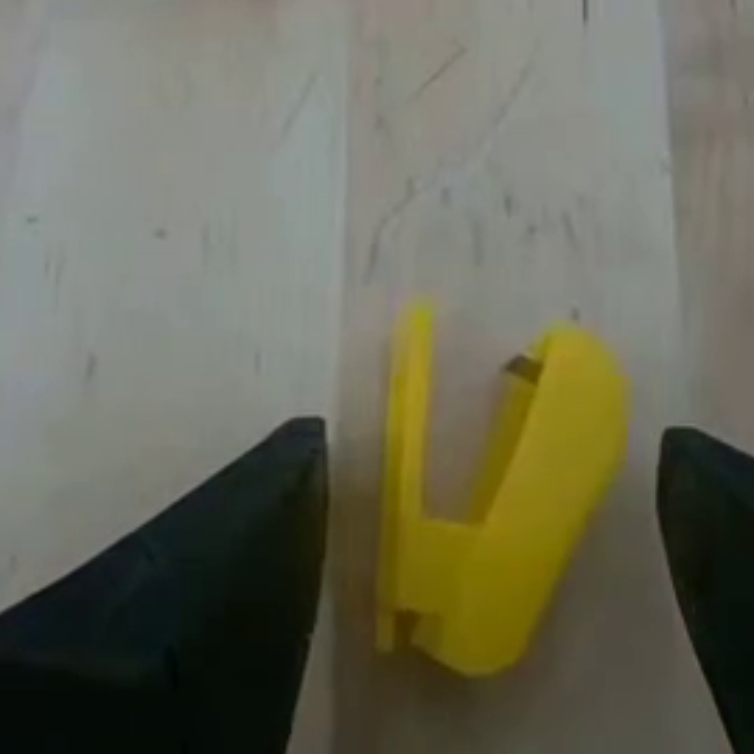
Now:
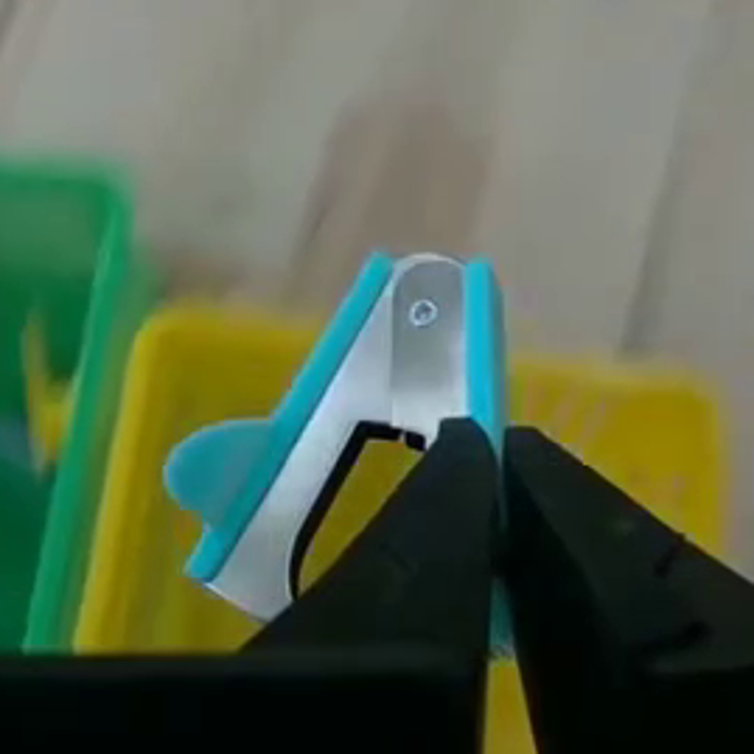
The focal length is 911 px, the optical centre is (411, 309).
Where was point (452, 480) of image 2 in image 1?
on the gripper
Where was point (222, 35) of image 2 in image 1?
out of view
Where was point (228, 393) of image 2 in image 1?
out of view
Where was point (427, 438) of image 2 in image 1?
moved
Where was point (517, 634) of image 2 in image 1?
on the gripper
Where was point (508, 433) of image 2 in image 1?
on the gripper
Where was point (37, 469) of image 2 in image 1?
out of view
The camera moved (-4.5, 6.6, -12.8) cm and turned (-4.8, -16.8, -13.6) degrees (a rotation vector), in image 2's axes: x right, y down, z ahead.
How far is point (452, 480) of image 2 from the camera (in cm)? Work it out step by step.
Same point in image 1: it moves with the camera, so can't triangulate
Depth by eye ≈ 8.9 cm
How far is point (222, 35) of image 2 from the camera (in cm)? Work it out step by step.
Same point in image 1: out of view, so can't triangulate
Depth by eye ≈ 27.3 cm
